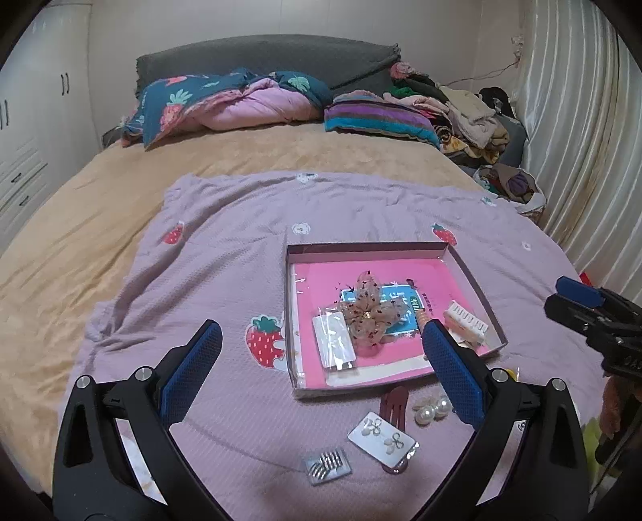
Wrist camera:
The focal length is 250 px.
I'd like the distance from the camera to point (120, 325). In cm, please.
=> 25.8 cm.
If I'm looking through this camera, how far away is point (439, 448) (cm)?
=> 19.7 cm.
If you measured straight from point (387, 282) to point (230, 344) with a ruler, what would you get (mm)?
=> 253 mm.
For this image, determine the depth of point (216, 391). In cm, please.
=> 23.6 cm.
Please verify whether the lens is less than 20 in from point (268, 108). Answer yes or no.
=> No.
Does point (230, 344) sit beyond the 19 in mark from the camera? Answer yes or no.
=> No.
